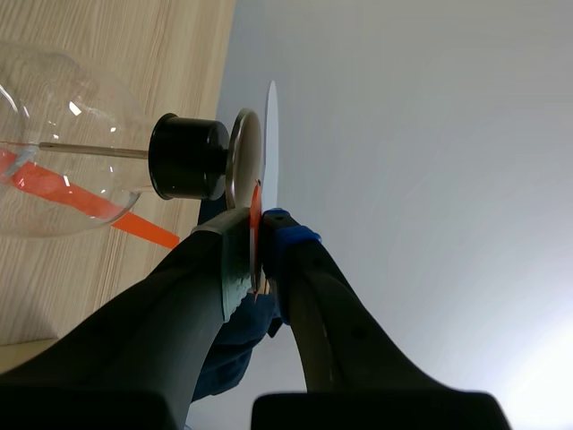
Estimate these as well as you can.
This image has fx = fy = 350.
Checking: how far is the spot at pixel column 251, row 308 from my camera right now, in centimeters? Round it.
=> The camera is 57 cm from the spot at pixel column 251, row 308.
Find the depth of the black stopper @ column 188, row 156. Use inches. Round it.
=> Approximately 6 in.
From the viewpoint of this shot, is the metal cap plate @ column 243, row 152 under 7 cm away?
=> No
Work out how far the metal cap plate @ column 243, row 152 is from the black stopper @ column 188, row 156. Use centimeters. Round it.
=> Best guess: 2 cm.
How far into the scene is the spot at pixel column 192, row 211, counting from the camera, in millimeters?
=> 521 mm from the camera.
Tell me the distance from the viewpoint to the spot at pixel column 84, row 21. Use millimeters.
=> I'd say 261 mm.
